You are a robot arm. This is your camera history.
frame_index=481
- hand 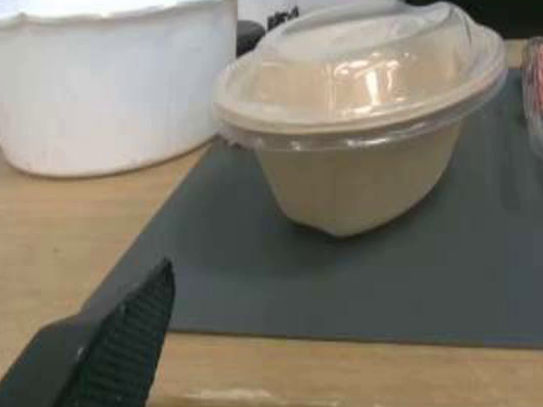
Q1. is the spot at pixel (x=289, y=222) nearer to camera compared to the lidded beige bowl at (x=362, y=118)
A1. Nope.

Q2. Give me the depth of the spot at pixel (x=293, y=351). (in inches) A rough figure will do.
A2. 8 in.

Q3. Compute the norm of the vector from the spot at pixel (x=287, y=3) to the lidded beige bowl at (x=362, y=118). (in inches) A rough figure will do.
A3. 24 in.

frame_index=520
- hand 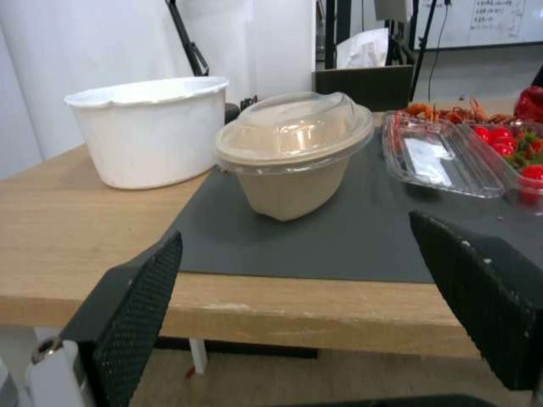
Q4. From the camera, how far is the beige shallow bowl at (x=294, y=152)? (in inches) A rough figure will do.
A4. 9 in.

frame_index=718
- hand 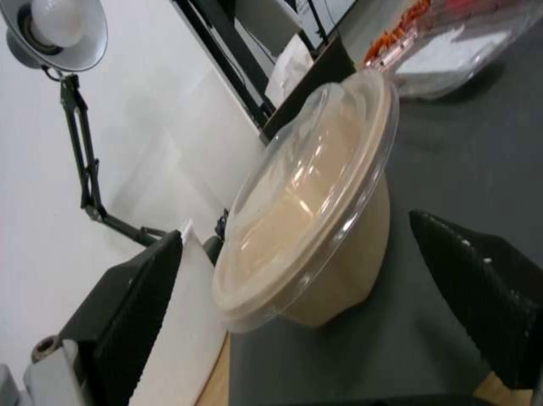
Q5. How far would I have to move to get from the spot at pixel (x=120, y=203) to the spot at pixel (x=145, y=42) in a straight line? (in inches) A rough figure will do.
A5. 12 in.

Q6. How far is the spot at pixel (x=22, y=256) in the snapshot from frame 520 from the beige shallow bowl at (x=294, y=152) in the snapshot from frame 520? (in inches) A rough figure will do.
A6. 11 in.

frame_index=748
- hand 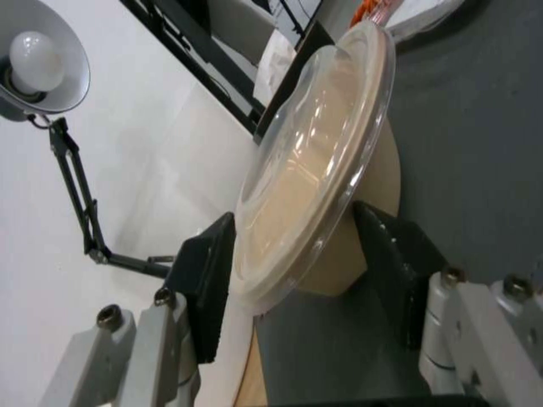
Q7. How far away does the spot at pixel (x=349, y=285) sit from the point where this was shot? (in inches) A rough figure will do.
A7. 7 in.

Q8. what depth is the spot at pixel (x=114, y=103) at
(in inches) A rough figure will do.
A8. 24 in.

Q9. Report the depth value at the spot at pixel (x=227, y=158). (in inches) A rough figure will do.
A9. 25 in.

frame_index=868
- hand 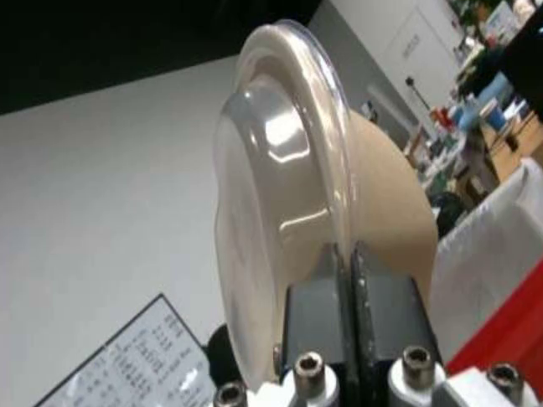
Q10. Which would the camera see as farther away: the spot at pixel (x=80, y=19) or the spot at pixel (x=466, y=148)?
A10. The spot at pixel (x=80, y=19).

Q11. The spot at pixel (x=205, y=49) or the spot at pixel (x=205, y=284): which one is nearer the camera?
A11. The spot at pixel (x=205, y=284).

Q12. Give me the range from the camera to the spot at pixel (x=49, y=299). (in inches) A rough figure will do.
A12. 106 in.

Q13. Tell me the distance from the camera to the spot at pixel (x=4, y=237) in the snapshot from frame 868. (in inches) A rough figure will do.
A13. 108 in.

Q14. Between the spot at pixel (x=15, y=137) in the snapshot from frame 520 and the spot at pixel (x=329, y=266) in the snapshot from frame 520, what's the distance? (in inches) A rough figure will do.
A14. 40 in.

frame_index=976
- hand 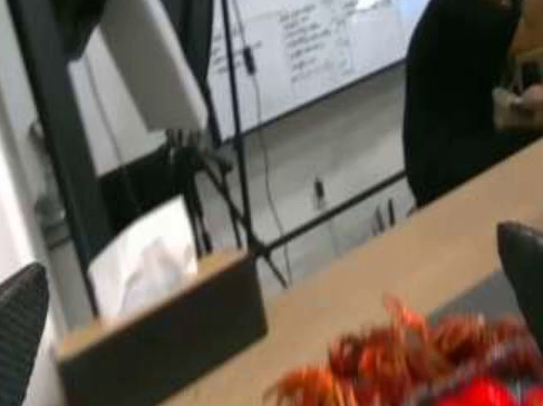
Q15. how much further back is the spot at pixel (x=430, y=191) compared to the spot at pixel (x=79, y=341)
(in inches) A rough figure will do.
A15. 59 in.

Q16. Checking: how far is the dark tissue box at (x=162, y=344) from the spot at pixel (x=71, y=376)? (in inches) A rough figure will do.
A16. 4 in.

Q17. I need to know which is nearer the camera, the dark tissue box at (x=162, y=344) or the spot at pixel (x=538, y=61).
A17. The dark tissue box at (x=162, y=344).

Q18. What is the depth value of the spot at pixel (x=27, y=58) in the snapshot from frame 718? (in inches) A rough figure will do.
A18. 16 in.

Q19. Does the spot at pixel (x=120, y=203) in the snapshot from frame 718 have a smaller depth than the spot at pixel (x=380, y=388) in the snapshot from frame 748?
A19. Nope.

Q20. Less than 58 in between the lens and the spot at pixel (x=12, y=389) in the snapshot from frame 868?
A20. Nope.

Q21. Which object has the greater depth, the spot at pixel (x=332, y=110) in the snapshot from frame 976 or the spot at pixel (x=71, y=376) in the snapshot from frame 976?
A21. The spot at pixel (x=332, y=110) in the snapshot from frame 976.

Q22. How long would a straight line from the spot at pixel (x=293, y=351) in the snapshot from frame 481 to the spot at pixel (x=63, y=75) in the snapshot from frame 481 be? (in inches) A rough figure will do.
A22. 9 in.

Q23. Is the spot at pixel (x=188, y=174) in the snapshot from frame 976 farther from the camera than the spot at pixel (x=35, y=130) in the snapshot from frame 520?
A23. Yep.

